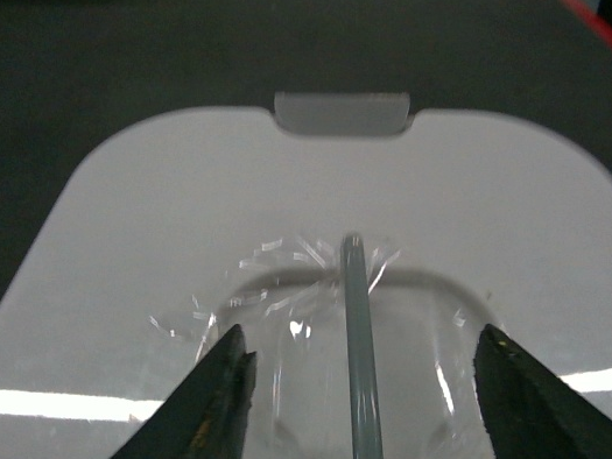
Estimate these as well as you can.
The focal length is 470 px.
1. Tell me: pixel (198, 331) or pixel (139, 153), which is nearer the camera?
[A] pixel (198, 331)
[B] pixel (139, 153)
A
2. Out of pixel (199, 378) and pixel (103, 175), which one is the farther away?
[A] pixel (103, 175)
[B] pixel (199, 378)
A
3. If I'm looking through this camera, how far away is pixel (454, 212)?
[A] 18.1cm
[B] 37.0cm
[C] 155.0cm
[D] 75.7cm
A
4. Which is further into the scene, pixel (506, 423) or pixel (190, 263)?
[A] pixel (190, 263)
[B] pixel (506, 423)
A
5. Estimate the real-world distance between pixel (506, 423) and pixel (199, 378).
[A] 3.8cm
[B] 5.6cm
B
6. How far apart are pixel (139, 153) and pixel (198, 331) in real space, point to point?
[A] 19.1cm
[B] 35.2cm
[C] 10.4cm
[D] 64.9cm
C
